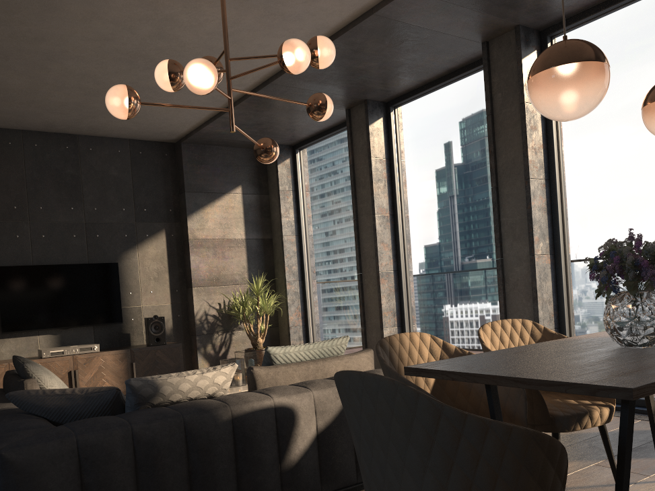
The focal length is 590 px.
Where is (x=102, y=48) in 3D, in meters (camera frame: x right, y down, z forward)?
(-1.76, -1.53, 4.82)

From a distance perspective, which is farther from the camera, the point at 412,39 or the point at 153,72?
the point at 153,72

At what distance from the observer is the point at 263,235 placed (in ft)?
26.5

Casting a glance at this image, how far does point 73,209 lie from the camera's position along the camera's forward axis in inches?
272

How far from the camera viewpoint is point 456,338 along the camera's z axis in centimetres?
576

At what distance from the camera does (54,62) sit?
5006 mm

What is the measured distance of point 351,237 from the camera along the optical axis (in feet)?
23.4

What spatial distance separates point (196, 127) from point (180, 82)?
11.3 ft

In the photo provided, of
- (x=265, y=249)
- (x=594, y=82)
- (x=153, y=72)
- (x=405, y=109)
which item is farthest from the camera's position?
(x=265, y=249)

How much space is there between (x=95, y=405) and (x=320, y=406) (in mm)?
994

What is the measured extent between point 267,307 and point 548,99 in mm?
5713

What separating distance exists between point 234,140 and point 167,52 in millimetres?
2652

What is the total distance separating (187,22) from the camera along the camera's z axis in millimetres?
4493

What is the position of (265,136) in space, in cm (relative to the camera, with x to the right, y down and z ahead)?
(-77, -134, 753)

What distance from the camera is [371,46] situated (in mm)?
5031

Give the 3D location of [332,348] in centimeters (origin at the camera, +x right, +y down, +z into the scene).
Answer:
(3, 56, 321)

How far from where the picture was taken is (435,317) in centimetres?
598

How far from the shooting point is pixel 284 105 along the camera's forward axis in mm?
6400

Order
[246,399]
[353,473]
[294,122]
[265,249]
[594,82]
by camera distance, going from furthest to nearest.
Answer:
[265,249] → [294,122] → [353,473] → [246,399] → [594,82]

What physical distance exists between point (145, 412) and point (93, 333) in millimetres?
4919

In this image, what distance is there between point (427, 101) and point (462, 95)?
451mm

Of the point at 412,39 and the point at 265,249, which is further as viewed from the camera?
the point at 265,249

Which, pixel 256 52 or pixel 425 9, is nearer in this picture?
pixel 425 9
